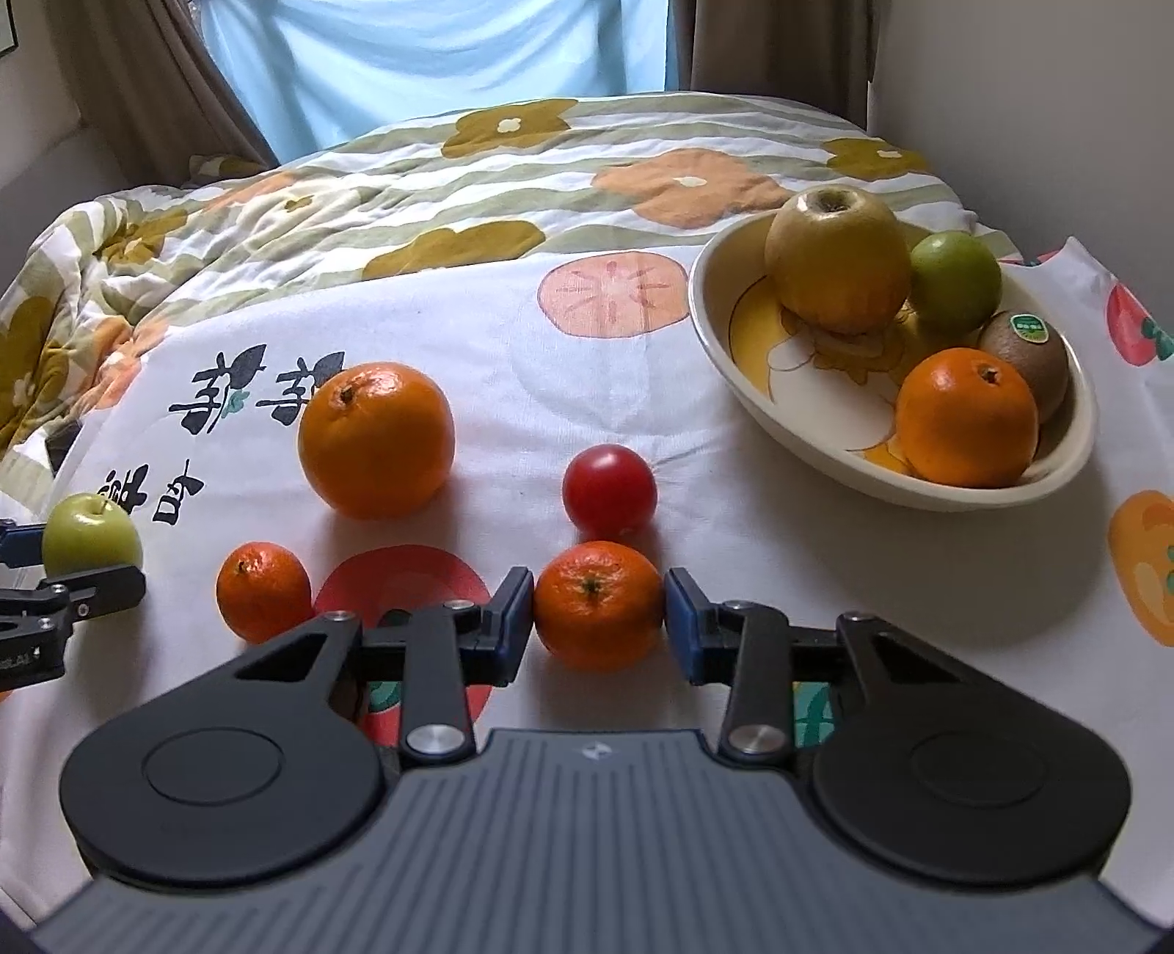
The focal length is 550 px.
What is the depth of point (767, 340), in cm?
24.1
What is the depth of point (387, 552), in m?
0.193
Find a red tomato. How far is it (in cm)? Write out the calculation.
Position in the image: (610, 490)
Opposite edges: (561, 493), (657, 493)
Span in pixels = 657 − 561 = 96 px
Real span ≈ 3.2 cm
Depth = focal length × real span / span in pixels = 550 × 3.2 / 96 = 18.3 cm
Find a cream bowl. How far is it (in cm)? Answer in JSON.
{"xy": [844, 470], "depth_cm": 16.6}
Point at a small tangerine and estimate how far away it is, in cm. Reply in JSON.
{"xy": [599, 604], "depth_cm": 12.6}
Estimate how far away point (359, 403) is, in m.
0.175
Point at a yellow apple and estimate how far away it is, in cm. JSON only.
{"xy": [837, 257], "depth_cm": 20.8}
